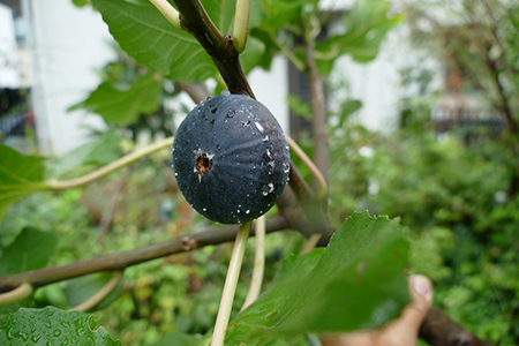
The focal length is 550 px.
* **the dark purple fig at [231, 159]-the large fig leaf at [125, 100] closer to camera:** dark purple fig
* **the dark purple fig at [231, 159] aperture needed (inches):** 2.0
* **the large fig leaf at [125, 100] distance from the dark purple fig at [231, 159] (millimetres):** 212
